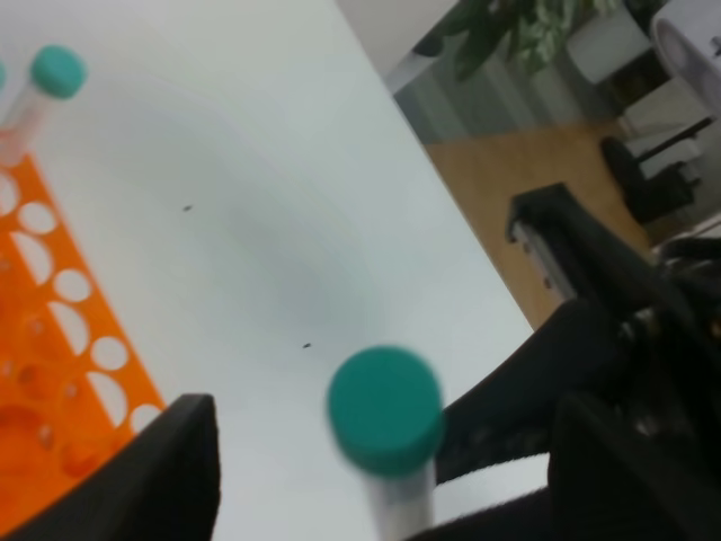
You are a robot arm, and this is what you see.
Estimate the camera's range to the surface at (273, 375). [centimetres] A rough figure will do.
approximately 43cm
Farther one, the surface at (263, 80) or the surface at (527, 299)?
the surface at (527, 299)
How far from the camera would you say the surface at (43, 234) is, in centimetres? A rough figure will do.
approximately 33cm
